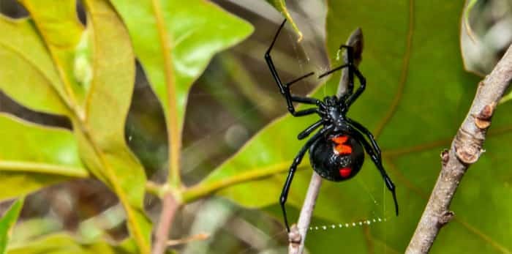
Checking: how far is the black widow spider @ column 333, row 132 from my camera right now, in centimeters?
17.5 centimeters, roughly.

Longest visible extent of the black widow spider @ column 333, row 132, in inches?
Estimated 1.3 inches.

